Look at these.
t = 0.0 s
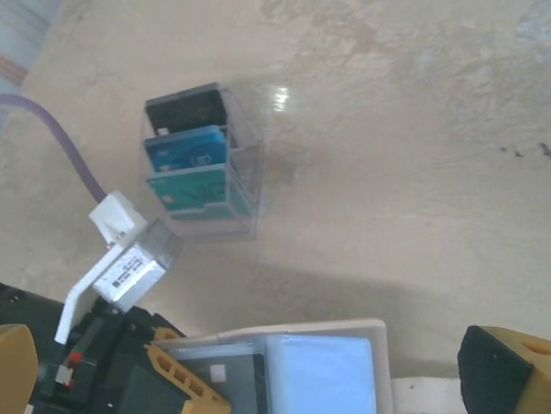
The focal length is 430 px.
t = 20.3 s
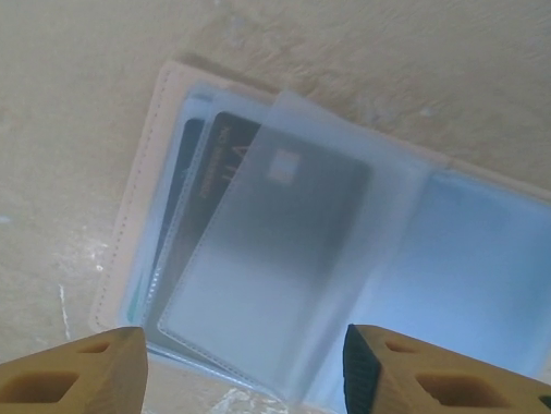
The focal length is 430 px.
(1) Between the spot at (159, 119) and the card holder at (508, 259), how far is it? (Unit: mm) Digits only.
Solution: 130
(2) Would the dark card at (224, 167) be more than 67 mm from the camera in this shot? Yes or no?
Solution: yes
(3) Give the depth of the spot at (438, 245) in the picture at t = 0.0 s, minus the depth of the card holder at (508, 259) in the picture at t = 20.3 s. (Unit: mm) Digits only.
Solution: 159
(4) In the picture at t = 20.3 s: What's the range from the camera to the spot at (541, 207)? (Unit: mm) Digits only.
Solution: 147
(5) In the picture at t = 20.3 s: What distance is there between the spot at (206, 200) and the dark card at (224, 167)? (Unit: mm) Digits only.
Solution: 14
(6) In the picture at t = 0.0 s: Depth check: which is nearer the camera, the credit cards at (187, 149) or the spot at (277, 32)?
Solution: credit cards at (187, 149)
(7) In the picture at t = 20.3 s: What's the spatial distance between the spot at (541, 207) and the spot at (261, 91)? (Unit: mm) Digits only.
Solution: 101
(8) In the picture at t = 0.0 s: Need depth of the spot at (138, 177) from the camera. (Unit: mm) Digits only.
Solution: 477
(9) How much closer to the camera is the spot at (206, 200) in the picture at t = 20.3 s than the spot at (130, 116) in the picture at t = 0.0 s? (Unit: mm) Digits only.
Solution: 370
